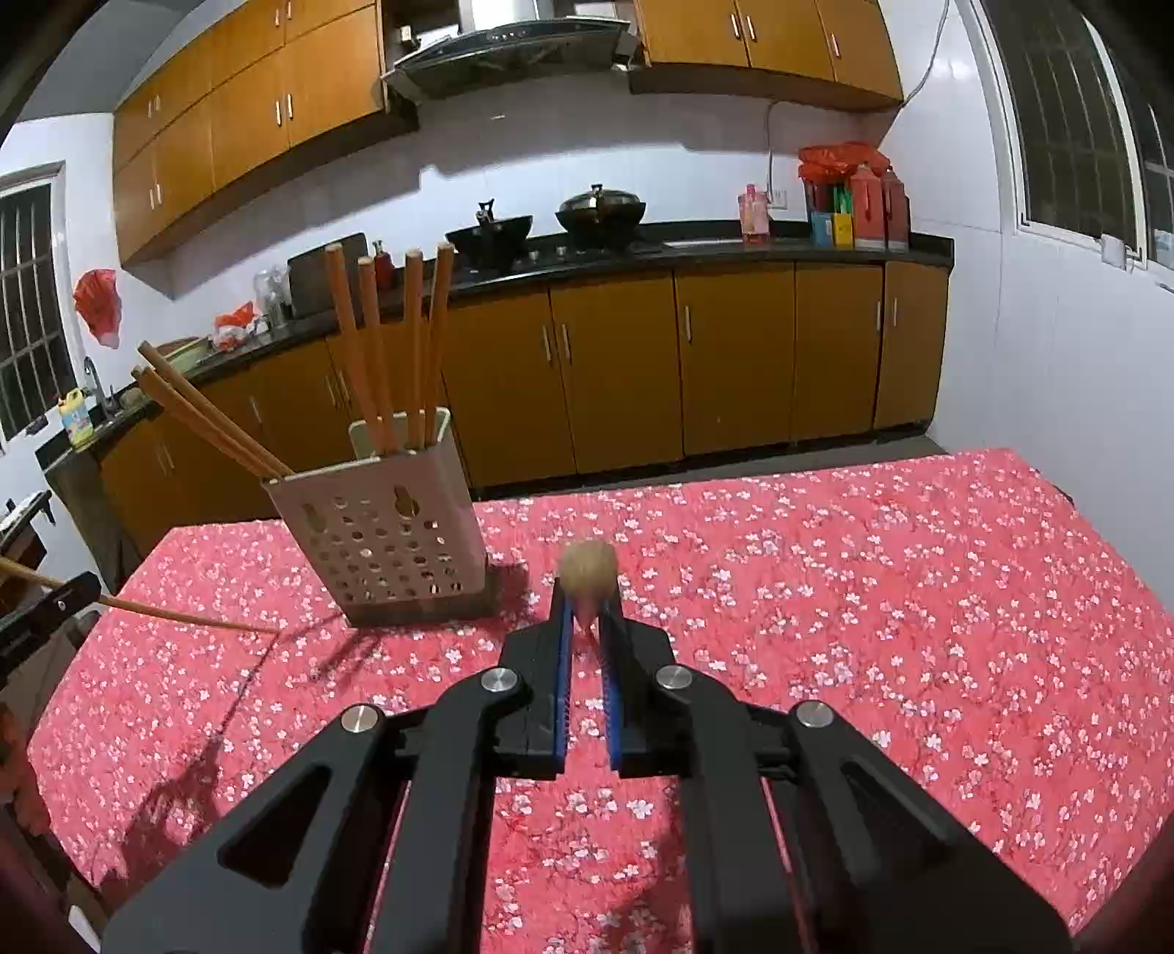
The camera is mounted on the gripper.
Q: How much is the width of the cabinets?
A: About 1.2 feet.
